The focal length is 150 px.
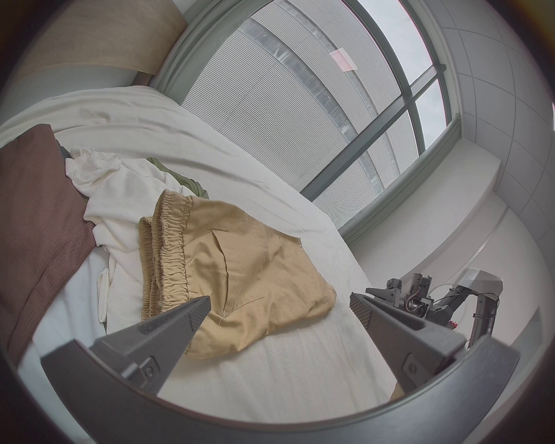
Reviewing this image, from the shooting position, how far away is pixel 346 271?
0.73m

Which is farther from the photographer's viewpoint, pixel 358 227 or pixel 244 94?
pixel 358 227

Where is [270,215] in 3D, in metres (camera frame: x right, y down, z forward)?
(-0.020, -0.025, 0.532)

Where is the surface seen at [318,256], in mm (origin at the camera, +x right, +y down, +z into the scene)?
(175, 143, 598)

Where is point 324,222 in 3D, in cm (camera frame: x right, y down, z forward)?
(38.7, 0.3, 118.7)

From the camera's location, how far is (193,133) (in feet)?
1.75

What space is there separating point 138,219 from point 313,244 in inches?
24.02

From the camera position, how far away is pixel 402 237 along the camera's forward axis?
1.54 m

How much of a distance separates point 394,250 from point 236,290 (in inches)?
82.08

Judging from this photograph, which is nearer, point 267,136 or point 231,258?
point 231,258

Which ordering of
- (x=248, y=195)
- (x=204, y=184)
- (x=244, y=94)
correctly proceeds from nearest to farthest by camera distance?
(x=204, y=184), (x=248, y=195), (x=244, y=94)

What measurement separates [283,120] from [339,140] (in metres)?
0.58

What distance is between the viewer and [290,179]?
54.77 inches

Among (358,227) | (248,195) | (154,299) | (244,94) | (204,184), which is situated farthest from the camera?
(358,227)

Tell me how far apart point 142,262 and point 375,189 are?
6.593 ft

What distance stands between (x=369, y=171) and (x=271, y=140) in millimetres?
1081

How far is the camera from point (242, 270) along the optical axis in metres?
0.20

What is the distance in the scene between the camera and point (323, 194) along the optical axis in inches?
57.97

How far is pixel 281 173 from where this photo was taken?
1323 millimetres

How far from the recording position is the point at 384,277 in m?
1.55

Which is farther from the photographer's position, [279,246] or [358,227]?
[358,227]

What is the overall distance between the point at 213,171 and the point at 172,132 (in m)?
0.23

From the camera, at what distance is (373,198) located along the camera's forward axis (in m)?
1.65
